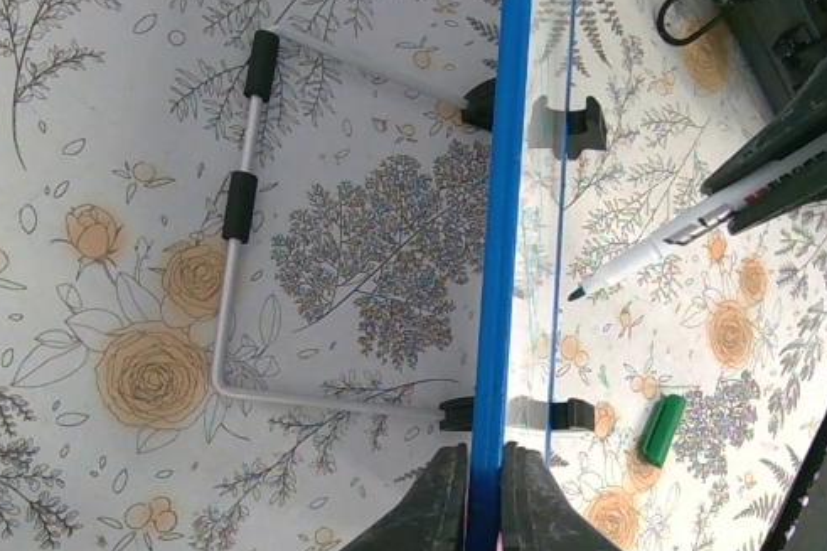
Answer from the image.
lens-to-white marker distance: 24 centimetres
sideways offset of the white marker from fingertips: right 8 centimetres
